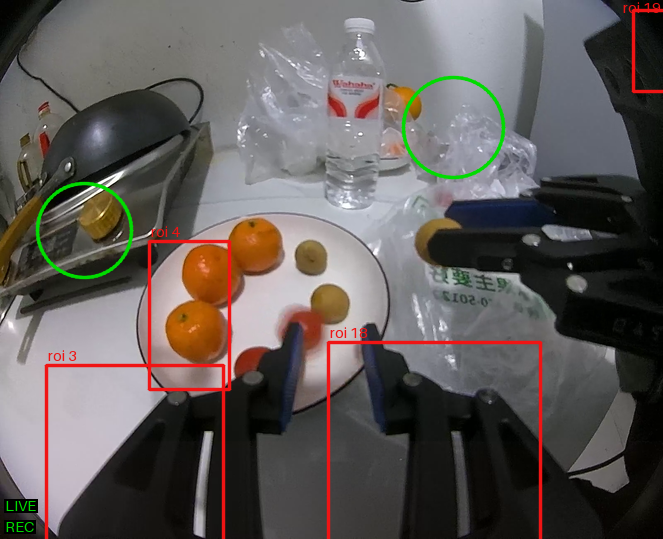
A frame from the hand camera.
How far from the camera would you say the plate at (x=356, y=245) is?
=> 0.198 m.
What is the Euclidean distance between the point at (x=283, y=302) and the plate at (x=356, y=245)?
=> 0.071 m.
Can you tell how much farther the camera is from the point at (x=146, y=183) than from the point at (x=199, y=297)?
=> 0.033 m.
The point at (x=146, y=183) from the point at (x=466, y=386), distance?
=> 0.317 m.
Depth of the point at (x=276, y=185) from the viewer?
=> 0.347 m.
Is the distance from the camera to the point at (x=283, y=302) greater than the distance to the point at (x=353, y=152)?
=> No.
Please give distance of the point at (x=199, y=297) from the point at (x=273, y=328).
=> 0.056 m.
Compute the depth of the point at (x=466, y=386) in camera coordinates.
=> 0.137 m.
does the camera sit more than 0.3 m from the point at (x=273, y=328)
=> No.
